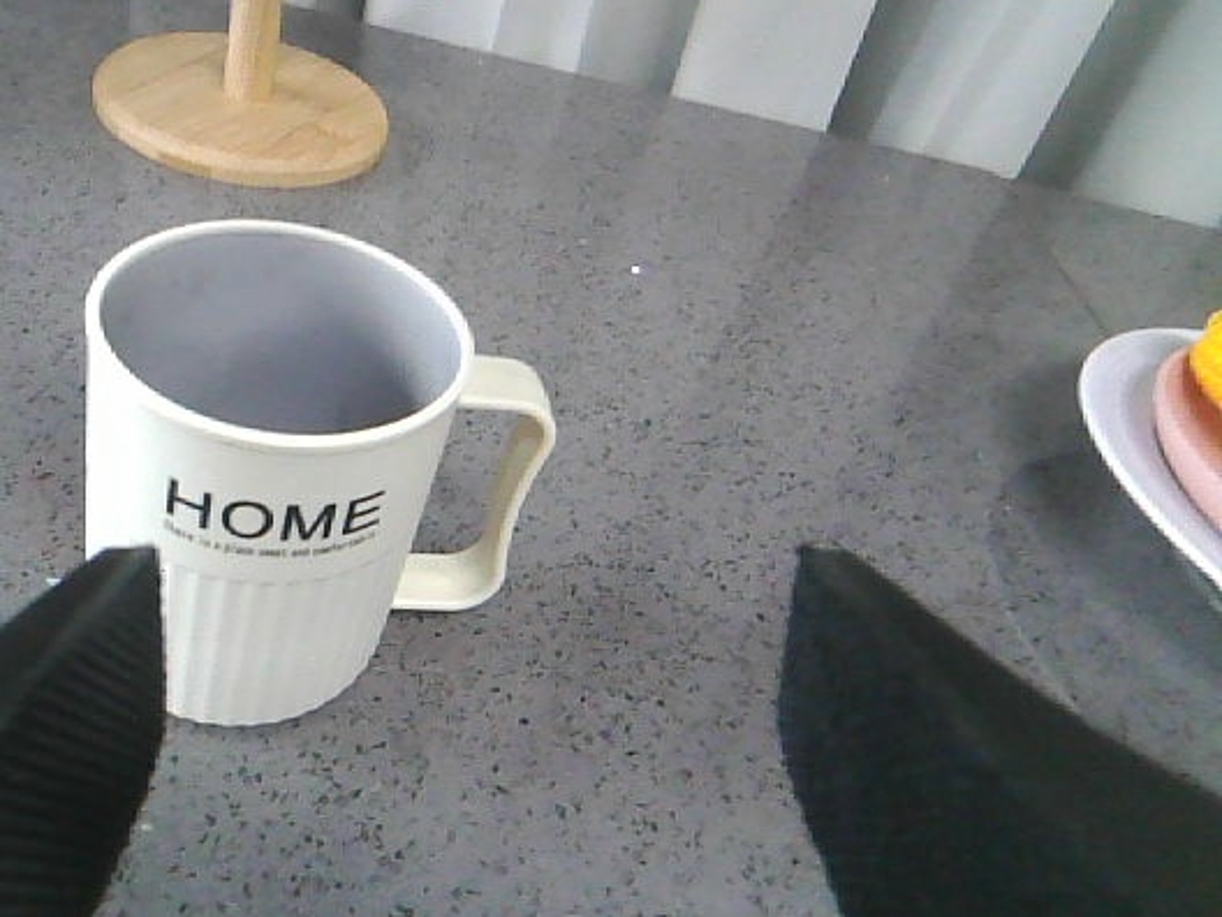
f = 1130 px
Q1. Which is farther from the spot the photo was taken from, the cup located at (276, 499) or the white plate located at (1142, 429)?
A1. white plate

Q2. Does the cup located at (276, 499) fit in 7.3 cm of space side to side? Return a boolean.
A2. false

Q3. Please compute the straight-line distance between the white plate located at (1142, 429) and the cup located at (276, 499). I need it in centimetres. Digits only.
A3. 34.0

